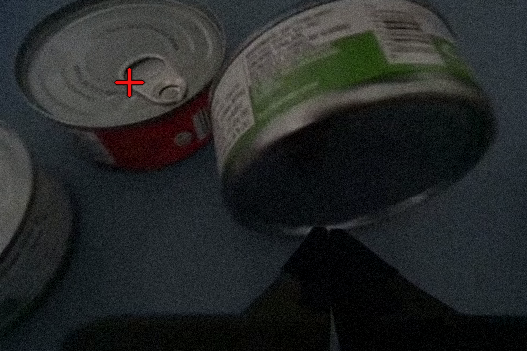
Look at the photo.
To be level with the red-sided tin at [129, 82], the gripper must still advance 1.9 inches.
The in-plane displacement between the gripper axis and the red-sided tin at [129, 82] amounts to 3.2 inches left and 1.9 inches up.
